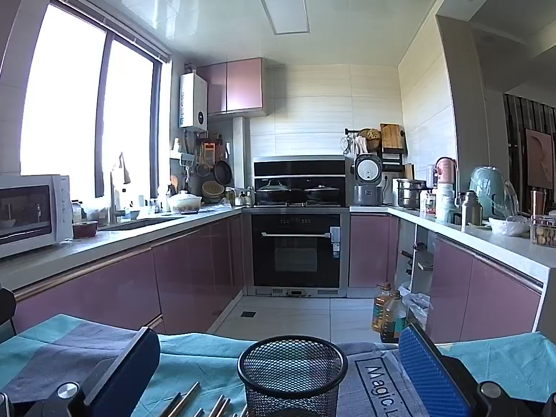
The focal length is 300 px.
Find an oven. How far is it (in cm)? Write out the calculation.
Location: (298, 247)
Edges: (249, 250), (348, 252)
Apparent size = √((348 − 249)² + (252 − 250)²) = 99 px
True size ≈ 81.8 cm
Distance = focal length × true size / apparent size = 300 × 81.8 / 99 = 247.9 cm
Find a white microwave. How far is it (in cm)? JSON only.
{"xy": [31, 208], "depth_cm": 67.1}
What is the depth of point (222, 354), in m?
0.369
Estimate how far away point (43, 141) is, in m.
1.083
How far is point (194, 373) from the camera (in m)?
0.330
